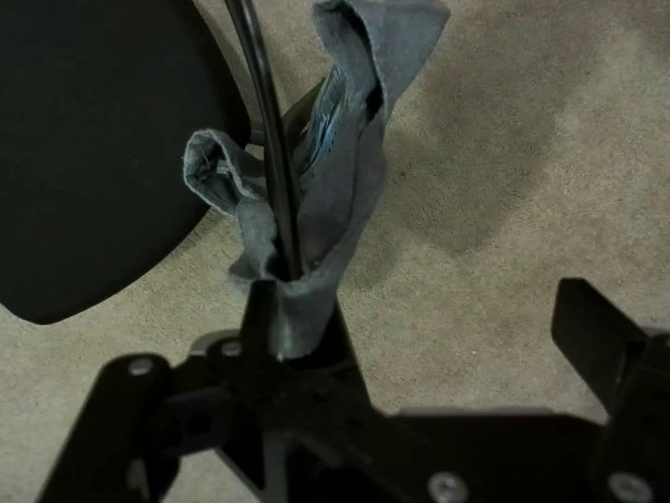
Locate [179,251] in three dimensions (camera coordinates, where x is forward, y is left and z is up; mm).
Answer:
(1174, 359, 1)

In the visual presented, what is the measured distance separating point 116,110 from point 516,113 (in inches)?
30.14

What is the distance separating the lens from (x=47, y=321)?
2.267ft

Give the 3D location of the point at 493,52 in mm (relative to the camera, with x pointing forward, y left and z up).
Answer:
(970, -298, 374)

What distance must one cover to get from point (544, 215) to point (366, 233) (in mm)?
384

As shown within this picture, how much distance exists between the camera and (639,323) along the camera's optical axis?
1.206 meters

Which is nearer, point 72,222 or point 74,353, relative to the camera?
point 72,222

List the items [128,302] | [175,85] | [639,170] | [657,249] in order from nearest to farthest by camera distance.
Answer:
[175,85], [639,170], [657,249], [128,302]

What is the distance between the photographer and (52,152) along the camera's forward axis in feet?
1.868

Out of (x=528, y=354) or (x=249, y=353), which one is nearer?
(x=249, y=353)

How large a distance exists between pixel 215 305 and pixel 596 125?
0.916 metres

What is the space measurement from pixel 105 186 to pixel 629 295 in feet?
3.677

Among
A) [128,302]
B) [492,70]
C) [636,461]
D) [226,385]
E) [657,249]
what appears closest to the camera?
[636,461]

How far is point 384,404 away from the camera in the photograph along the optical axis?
1.361m

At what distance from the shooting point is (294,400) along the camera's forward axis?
0.090m

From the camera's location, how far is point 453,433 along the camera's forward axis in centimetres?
9.2

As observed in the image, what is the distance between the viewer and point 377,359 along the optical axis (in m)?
1.302

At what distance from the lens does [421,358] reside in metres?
1.290

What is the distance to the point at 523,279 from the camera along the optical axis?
118.1 centimetres

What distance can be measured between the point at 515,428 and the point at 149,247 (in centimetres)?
60.9

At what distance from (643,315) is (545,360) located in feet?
0.788

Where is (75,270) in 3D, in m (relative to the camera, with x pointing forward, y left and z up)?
(0.646, 0.331, -0.024)

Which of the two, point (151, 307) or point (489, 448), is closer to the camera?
point (489, 448)
